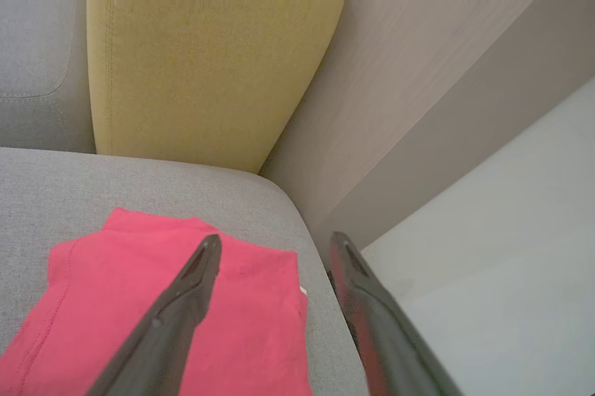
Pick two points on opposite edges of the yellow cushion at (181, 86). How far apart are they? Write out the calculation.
Actual span ~ 31.3 cm
Edges: (90, 86), (307, 86)
Span in pixels = 307 - 90 = 217 px
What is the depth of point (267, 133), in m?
0.469
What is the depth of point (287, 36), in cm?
34.1
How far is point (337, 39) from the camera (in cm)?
39.2
